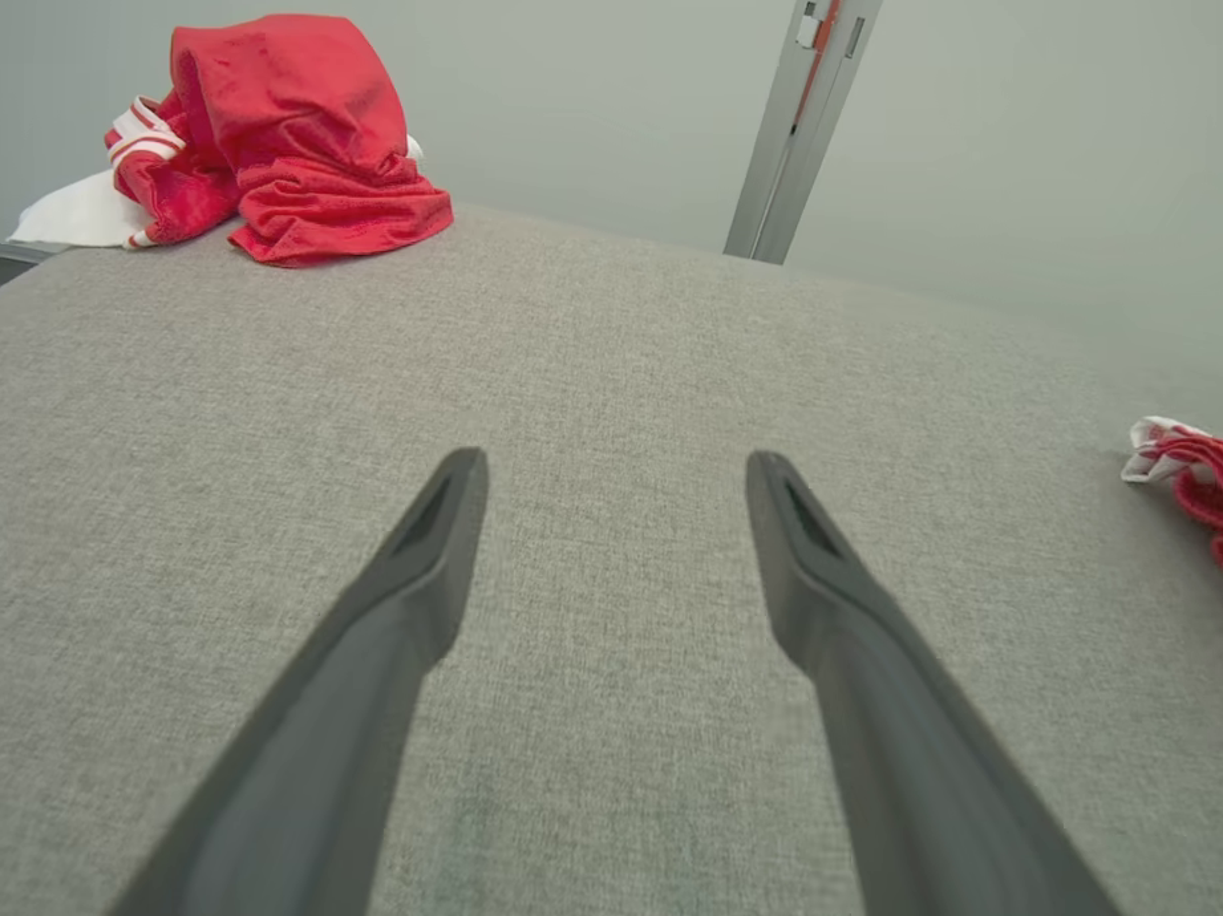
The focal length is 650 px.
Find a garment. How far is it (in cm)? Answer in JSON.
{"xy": [268, 142], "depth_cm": 33.3}
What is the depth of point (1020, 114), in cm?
63.1
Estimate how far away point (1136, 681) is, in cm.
20.4
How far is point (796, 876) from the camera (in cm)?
15.2
